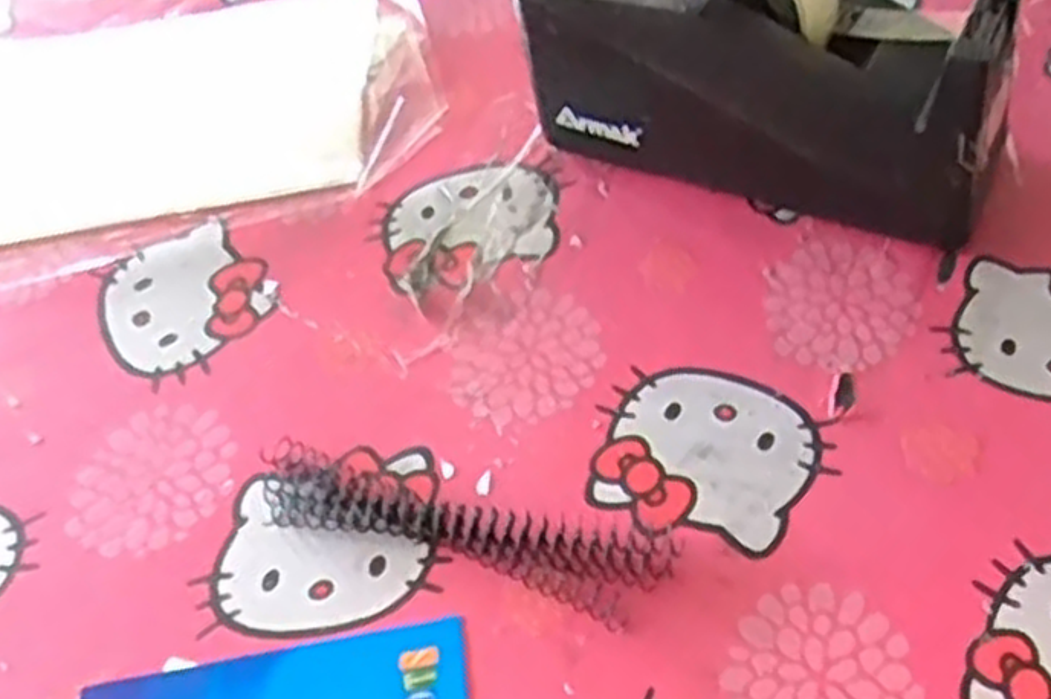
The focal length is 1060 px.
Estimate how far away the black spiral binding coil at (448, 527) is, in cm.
38.3
